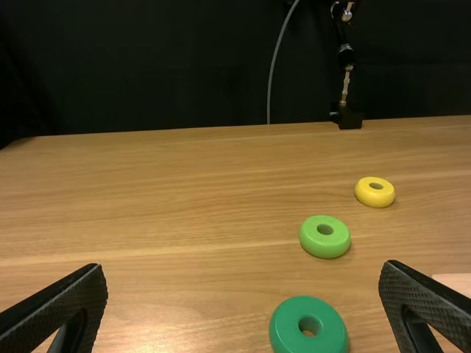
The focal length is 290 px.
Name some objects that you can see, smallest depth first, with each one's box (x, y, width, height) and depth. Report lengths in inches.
- dark green ring: [269, 296, 80, 57]; 8.6 in
- light green ring: [300, 215, 51, 44]; 11.2 in
- yellow ring: [355, 176, 40, 32]; 14.0 in

